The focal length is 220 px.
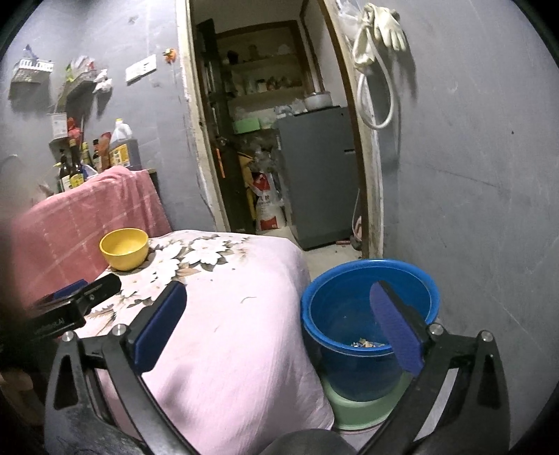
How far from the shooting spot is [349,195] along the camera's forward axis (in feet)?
4.205

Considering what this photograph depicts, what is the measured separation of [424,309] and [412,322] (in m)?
0.351

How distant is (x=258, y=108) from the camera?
1949mm

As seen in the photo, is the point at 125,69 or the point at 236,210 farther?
the point at 236,210

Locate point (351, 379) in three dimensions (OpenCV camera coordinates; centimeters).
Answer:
(15.2, 31.4, 32.4)

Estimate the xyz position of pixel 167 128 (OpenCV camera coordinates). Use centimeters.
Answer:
(-46.1, -40.2, 77.4)

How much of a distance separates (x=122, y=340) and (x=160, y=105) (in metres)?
0.980

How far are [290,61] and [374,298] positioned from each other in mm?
2344

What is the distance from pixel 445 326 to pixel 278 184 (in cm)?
159.6

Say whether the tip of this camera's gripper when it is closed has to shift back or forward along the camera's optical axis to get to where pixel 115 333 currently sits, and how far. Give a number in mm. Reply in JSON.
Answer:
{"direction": "back", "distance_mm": 70}

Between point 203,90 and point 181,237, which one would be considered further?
point 203,90

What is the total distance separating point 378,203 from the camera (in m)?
0.913

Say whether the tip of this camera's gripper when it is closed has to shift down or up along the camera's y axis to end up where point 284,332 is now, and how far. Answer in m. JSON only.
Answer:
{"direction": "down", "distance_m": 0.117}

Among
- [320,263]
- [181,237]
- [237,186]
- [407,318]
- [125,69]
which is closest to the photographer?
[407,318]

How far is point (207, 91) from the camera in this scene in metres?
1.426

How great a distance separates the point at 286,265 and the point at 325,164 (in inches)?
37.12

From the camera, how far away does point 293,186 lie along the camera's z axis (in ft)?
4.104

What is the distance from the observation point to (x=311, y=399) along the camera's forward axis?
267mm

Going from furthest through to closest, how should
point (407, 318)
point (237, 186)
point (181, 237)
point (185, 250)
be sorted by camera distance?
point (237, 186), point (181, 237), point (185, 250), point (407, 318)

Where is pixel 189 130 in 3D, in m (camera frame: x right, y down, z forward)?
(-0.357, -0.384, 0.790)

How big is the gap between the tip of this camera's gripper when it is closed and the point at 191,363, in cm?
19.2

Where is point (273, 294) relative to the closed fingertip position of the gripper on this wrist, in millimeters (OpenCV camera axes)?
(-5, 80, 208)

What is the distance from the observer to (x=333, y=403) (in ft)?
1.223

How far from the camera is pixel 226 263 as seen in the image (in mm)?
428

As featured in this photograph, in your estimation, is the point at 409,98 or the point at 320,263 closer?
the point at 409,98

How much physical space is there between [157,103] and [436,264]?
52.47 inches

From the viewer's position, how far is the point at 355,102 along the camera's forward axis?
31.37 inches
